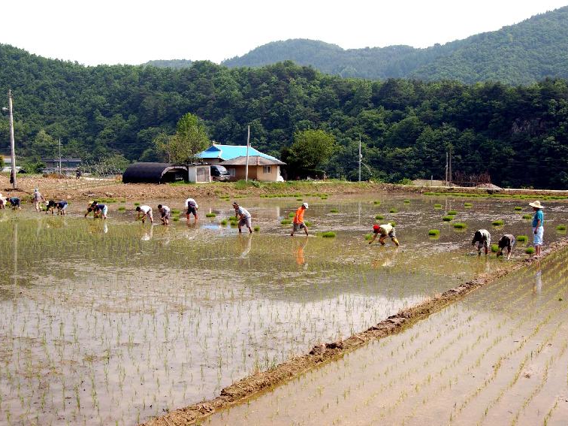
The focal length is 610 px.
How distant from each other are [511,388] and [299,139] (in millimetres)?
57721

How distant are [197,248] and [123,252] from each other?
2330 mm

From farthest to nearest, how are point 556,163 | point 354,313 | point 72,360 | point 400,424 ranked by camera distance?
1. point 556,163
2. point 354,313
3. point 72,360
4. point 400,424

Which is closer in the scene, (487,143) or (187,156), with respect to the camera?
(187,156)

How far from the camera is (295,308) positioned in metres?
11.7

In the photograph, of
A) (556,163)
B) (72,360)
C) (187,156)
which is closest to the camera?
(72,360)

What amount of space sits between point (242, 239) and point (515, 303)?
11161 millimetres

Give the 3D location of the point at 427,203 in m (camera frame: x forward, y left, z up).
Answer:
(44.05, -10.28, 0.65)

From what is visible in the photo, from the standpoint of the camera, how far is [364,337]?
32.2 ft

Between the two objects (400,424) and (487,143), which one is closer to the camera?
(400,424)

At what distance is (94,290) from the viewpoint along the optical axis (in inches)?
512

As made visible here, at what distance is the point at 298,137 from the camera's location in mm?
66472

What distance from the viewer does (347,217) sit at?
31447 mm

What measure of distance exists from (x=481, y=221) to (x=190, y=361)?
2386 cm

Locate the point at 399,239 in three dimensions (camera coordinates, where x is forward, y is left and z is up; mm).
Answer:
(22352, -4206, -960)

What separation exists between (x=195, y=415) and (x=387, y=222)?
911 inches

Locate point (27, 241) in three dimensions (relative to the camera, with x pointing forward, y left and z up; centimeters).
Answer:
(2005, 848, -94)

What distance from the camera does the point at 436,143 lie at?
251 feet

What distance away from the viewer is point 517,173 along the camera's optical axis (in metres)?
70.8

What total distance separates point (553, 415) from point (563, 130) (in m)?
69.0

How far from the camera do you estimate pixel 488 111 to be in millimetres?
79561

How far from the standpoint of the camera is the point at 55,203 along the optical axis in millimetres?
30041

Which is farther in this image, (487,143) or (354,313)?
(487,143)
